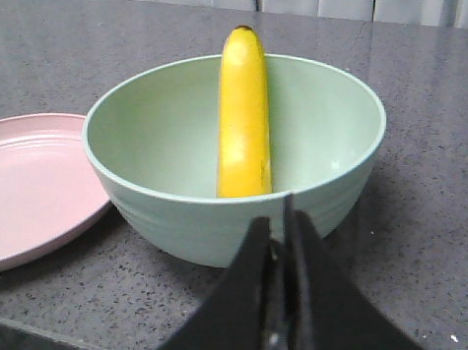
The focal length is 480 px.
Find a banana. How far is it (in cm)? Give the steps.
Position in the image: (242, 138)
Endpoints: (219, 111), (268, 111)
Span in the image = 268 - 219 = 49 px
Physical span ~ 3.8 cm
Distance from the camera = focal length * physical span / span in the image = 480 * 3.8 / 49 = 37.2 cm
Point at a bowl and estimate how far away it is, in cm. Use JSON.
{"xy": [151, 130], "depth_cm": 38.7}
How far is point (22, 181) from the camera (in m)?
0.418
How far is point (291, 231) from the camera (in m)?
0.102
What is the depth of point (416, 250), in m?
0.348
